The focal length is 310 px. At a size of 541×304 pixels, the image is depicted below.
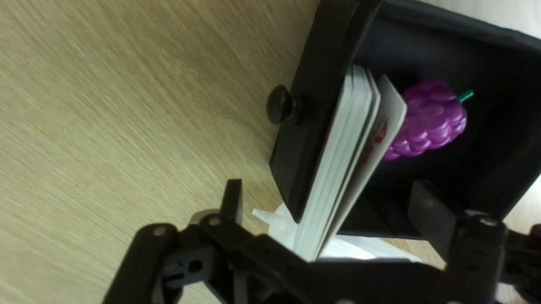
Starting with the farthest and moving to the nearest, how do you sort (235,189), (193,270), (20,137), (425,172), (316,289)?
(425,172)
(20,137)
(235,189)
(193,270)
(316,289)

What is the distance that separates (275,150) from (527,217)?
30.9cm

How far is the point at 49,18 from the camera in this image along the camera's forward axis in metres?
0.175

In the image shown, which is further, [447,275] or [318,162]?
[318,162]

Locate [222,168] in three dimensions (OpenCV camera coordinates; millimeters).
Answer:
(-38, 12, 244)

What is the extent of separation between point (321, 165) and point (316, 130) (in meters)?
0.019

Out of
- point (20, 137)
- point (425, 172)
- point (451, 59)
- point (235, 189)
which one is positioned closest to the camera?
point (235, 189)

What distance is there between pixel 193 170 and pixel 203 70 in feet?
0.257

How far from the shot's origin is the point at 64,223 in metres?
0.244

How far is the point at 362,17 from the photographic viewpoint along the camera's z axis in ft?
0.473

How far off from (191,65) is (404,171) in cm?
19.3

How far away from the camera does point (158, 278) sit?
0.086 meters

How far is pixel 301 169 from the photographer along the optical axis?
0.177 meters

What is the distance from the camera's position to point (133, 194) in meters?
0.241

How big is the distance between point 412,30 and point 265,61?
0.102 metres

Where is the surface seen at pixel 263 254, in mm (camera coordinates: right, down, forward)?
(-2, 29, 89)

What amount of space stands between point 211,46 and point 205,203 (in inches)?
4.96

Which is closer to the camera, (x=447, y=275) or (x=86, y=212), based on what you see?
(x=447, y=275)

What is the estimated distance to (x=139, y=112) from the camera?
21.0 centimetres

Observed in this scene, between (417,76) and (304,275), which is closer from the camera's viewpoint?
(304,275)

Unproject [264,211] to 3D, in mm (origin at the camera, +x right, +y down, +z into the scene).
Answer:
(-5, 51, 272)

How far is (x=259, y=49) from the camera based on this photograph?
0.669ft

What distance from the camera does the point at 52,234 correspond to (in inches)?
9.70
